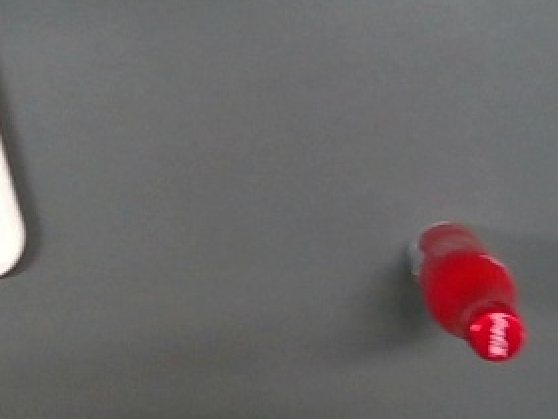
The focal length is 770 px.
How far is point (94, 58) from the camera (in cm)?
55.5
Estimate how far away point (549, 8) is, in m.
0.538
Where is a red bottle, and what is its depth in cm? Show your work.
Location: (469, 288)
Edge pixels: (438, 323), (500, 264)
Size in the image = √((500 - 438)² + (323 - 264)²) = 86 px
Actual size ≈ 5.0 cm
Depth = focal length × actual size / size in the image = 770 × 5.0 / 86 = 44.8 cm
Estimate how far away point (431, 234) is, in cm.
55.3
